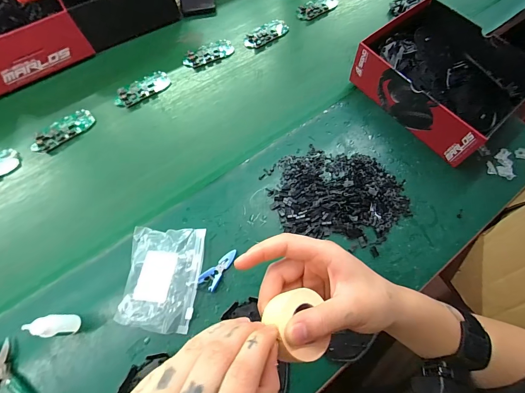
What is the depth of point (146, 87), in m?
0.535
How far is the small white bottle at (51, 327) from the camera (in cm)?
33.7
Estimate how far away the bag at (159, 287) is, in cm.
38.4
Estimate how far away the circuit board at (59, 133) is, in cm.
49.9
